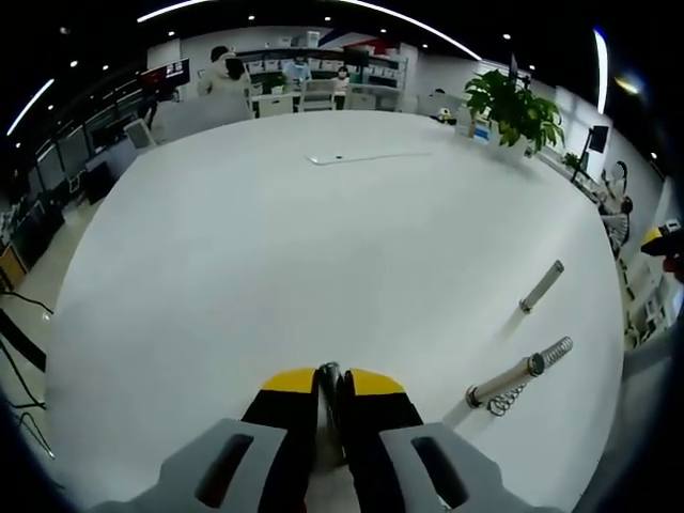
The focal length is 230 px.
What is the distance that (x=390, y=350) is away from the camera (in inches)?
5.39

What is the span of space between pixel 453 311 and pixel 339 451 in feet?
0.423

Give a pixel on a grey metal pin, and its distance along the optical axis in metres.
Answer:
[329,422], 0.106 metres

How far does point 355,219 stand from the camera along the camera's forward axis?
23.2cm

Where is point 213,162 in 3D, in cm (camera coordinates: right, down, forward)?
(-23.8, -20.0, 35.7)

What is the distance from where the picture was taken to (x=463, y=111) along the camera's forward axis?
632mm

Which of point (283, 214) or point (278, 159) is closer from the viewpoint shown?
point (283, 214)

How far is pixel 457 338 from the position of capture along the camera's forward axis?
14.2 cm

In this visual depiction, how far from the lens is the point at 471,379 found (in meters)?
0.119

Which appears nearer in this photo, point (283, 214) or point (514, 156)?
point (283, 214)

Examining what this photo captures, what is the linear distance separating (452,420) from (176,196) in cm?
41.1

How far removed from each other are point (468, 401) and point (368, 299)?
0.104 metres

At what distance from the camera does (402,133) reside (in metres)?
0.571

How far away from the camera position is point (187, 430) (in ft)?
0.285

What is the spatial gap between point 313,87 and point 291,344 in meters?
3.026

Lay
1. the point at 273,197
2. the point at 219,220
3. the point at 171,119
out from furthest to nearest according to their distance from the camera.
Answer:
the point at 171,119 > the point at 273,197 > the point at 219,220

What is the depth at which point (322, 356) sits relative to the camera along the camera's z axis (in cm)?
13.3

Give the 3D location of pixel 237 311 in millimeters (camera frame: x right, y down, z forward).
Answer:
(-71, 32, 150)
